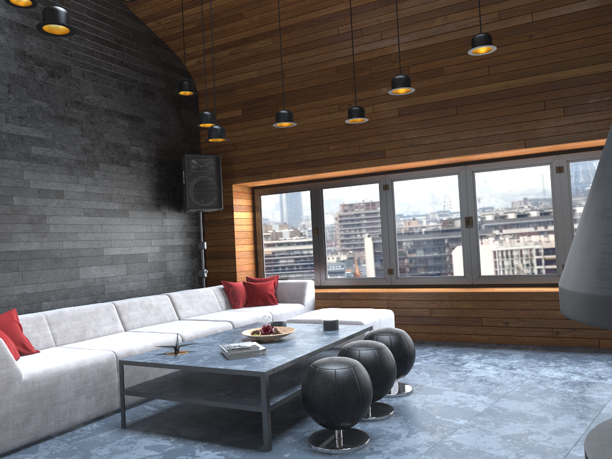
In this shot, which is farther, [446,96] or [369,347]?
[446,96]

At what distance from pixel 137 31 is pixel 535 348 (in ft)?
18.5

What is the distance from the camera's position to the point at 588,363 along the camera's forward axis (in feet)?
14.5

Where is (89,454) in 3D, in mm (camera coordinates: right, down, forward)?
(-1207, 1264, 2962)

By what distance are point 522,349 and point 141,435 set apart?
3.58 metres

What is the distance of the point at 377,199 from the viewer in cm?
653

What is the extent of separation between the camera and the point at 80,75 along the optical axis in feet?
18.3

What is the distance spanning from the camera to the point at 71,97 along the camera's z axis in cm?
548

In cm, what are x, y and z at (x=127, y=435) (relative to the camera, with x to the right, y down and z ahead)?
(-110, 127, 324)

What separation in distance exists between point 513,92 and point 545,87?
298 mm

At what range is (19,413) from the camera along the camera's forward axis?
3.07 metres

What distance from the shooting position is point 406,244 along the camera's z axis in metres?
6.35

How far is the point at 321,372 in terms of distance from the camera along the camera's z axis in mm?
2863

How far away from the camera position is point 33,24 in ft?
16.9

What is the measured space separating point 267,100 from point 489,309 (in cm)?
366

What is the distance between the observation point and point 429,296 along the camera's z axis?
5.74m

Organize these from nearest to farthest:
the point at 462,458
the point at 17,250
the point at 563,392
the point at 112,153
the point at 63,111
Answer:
1. the point at 462,458
2. the point at 563,392
3. the point at 17,250
4. the point at 63,111
5. the point at 112,153

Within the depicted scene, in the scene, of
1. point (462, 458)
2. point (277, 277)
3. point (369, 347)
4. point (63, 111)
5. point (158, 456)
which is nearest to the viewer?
point (462, 458)

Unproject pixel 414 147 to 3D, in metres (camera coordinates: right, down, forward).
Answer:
(1.19, -0.89, 5.82)

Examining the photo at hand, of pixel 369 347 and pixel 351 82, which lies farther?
pixel 351 82

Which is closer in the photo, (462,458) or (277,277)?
(462,458)

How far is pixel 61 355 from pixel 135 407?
64 cm

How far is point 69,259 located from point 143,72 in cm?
248
